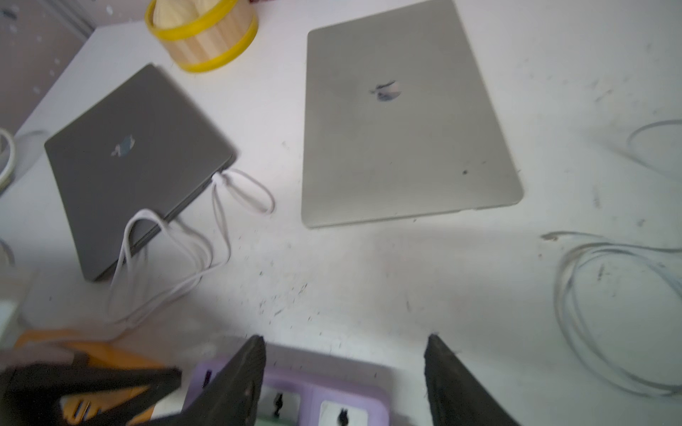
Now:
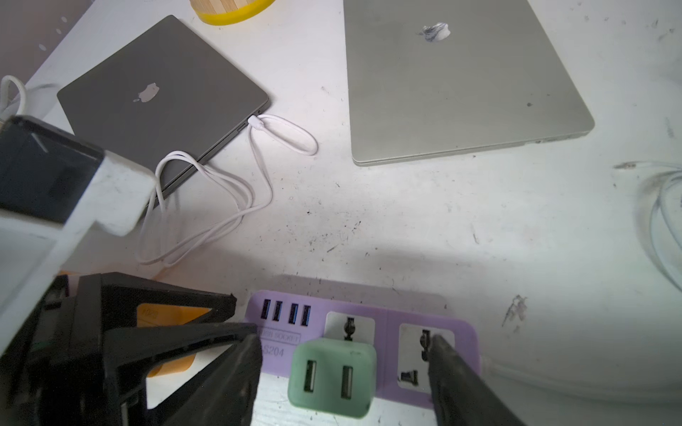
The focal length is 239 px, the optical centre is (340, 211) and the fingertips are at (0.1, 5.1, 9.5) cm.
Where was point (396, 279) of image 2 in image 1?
[334, 345]
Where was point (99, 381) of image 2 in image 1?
out of view
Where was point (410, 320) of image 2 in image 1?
[332, 397]
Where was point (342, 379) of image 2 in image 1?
out of view
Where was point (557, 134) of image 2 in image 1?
[489, 203]
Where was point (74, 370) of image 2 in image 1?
out of view
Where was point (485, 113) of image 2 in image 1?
[424, 179]
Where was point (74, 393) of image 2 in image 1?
out of view
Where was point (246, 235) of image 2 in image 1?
[204, 294]
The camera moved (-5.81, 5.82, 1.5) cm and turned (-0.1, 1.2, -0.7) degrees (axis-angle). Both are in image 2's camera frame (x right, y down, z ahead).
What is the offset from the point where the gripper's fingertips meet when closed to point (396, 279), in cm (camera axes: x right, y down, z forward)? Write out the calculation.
Same point in image 1: (334, 345)
Lens distortion: small
Without the rotation = (334, 345) rotated by (0.1, -1.2, 0.7) degrees = (327, 344)
Disparity in x = 327 - 396 = -69 px
Pixels from centre = 327 - 340 = -13 px
Depth = (focal length · move right - pixels from centre · move ahead) / disparity = (239 · (-5.81) - (-13) · 1.5) / (-69) = (-1388.59 - (-19.5)) / (-69) = -1369.09 / (-69) = 19.8 cm
Right of the camera ≈ 4.7 cm
Down from the camera ≈ 5.3 cm
From the fingertips = (right, down, depth) - fingertips = (4.7, 5.3, 19.8) - (0.1, 5.1, 9.5) = (4.6, 0.2, 10.3) cm
Between the fingers? no
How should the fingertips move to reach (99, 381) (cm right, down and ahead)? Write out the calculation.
Same point in image 1: out of view, so can't triangulate
Depth by eye ≈ 9.1 cm
Right of the camera ≈ -9.2 cm
Down from the camera ≈ 6.1 cm
From the fingertips = (right, down, depth) - fingertips = (-9.2, 6.1, 9.1) - (0.1, 5.1, 9.5) = (-9.3, 1.0, -0.4) cm
Between the fingers? no
